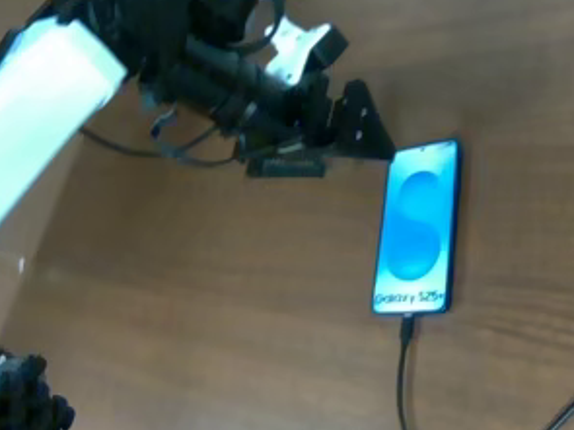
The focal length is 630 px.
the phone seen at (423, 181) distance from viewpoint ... 58 centimetres
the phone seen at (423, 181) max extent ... 15 centimetres
